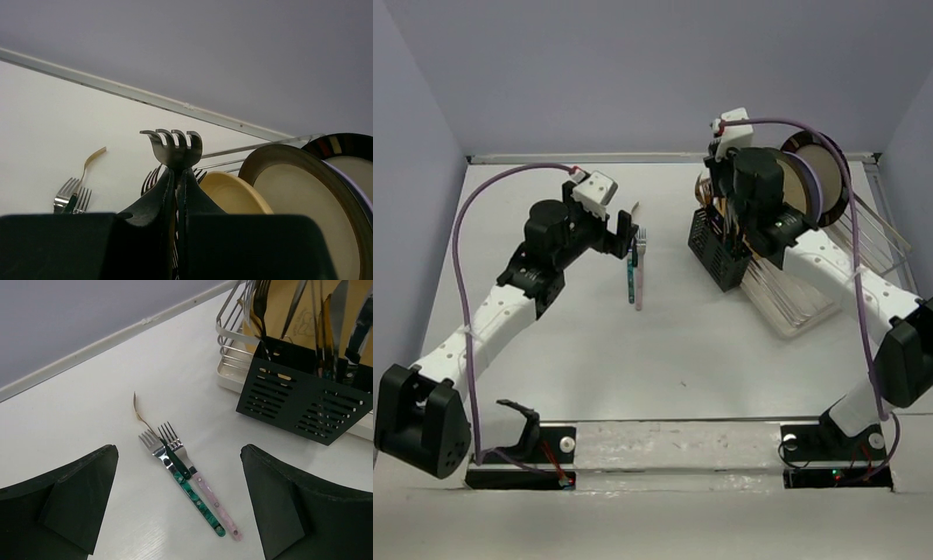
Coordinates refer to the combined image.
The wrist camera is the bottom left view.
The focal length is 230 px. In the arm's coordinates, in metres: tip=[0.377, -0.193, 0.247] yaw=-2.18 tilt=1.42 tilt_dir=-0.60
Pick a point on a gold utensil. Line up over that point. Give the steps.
Gold utensil: at (137, 414)
Going straight down, the gripper lands at: (191, 510)
Offset right in the picture ≈ -0.095 m
Offset up in the picture ≈ 0.166 m
Picture right, in the arm's axes = (cos(yaw), sin(yaw)) = (cos(-2.18), sin(-2.18)) = (-0.572, -0.820)
Picture up, in the arm's axes = (-sin(yaw), cos(yaw)) = (0.820, -0.572)
Move = offset right × picture right + offset up × picture up = -0.095 × (-0.572, -0.820) + 0.166 × (0.820, -0.572) = (0.190, -0.017) m
Target = tip + move = (0.377, -0.193) + (0.190, -0.017) = (0.567, -0.210) m
Length of the move = √(0.190² + (-0.017)²) = 0.191 m
Lined up already (within 0.02 m)? 0.191 ≥ 0.02, so no
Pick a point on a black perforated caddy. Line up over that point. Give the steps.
Black perforated caddy: at (303, 399)
Going straight down, the gripper lands at: (191, 510)
Offset right in the picture ≈ 0.154 m
Offset up in the picture ≈ 0.116 m
Picture right, in the arm's axes = (cos(yaw), sin(yaw)) = (cos(-2.18), sin(-2.18)) = (-0.572, -0.820)
Picture up, in the arm's axes = (-sin(yaw), cos(yaw)) = (0.820, -0.572)
Move = offset right × picture right + offset up × picture up = 0.154 × (-0.572, -0.820) + 0.116 × (0.820, -0.572) = (0.007, -0.193) m
Target = tip + move = (0.377, -0.193) + (0.007, -0.193) = (0.384, -0.386) m
Length of the move = √(0.007² + (-0.193)²) = 0.193 m
Lined up already (within 0.02 m)? 0.193 ≥ 0.02, so no
